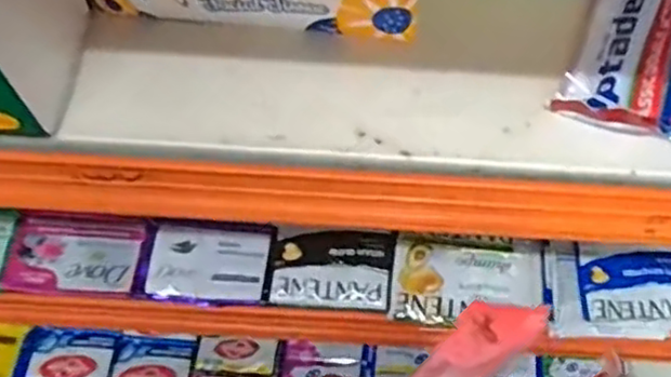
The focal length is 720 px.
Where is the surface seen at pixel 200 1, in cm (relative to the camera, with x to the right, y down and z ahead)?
(-6.8, -9.5, 38.6)

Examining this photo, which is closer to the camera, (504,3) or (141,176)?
(141,176)

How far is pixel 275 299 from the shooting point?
20.97 inches

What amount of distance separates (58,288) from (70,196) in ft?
0.63

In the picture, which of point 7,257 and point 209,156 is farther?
point 7,257

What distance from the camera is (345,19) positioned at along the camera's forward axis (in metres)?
0.38

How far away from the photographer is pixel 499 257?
0.54m

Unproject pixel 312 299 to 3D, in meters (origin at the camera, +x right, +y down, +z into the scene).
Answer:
(-0.017, 0.082, 0.531)

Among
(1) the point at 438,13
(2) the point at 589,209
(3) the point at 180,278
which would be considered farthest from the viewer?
(3) the point at 180,278

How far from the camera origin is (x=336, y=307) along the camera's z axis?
1.742 feet

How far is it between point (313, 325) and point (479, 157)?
0.757 ft

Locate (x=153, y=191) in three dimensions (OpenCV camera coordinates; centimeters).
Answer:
(-9.4, 0.2, 39.0)

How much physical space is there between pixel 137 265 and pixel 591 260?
0.34m

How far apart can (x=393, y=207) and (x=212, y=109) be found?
10.7 cm

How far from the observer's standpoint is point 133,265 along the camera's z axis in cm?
56.2

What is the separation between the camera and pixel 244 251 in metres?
0.56

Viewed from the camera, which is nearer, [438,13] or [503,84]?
[503,84]

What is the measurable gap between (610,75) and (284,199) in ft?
0.60

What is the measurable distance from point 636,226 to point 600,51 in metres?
0.10

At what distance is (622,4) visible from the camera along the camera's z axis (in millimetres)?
400

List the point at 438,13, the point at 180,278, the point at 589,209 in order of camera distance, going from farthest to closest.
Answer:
1. the point at 180,278
2. the point at 438,13
3. the point at 589,209

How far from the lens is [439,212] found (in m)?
0.38

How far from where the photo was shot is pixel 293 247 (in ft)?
1.79
